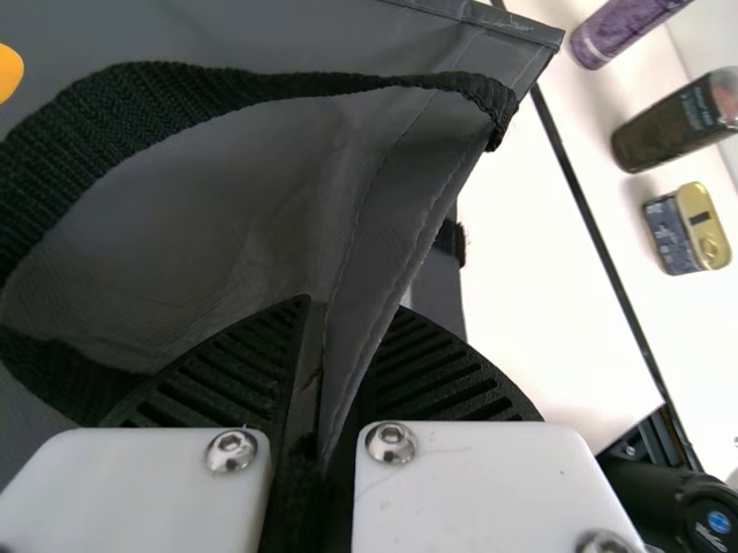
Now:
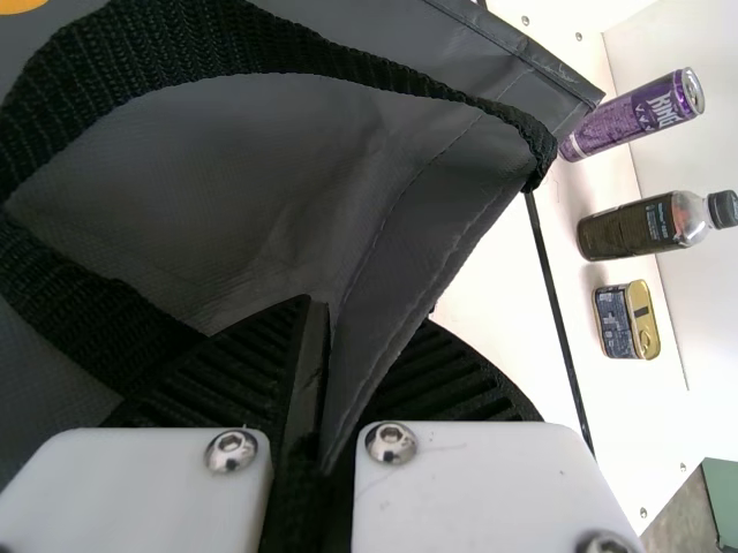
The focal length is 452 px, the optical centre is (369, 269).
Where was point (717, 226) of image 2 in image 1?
out of view
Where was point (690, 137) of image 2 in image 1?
out of view
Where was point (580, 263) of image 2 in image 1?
[620, 177]
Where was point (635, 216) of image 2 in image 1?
[672, 109]
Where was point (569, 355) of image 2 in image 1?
[617, 279]
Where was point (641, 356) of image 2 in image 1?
[706, 267]
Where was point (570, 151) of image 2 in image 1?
[589, 57]
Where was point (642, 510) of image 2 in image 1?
[735, 440]
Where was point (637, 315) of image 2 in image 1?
[694, 222]
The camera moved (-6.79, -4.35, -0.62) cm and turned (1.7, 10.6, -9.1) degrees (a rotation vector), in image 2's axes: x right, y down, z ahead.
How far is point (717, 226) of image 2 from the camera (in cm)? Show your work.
Same point in image 1: out of view, so can't triangulate
Depth ≈ 47.4 cm
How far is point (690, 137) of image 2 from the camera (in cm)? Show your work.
Same point in image 1: out of view, so can't triangulate
Depth ≈ 64.8 cm
